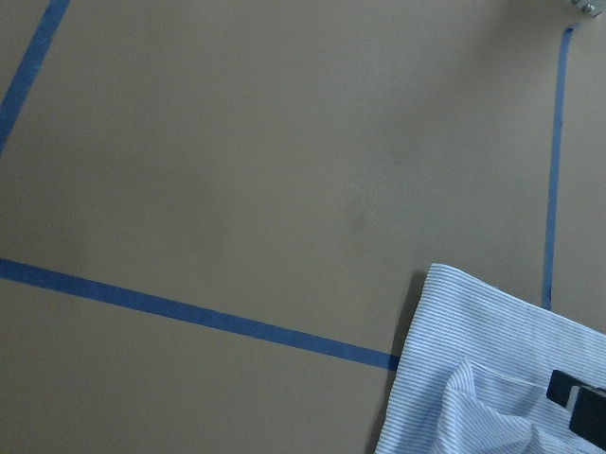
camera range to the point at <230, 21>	300 mm
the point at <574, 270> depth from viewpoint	368 mm
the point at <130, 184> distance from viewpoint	258 mm
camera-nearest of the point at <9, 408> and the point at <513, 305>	the point at <9, 408>
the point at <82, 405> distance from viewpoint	230 mm
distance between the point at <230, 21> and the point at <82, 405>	253 mm
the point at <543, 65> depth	400 mm
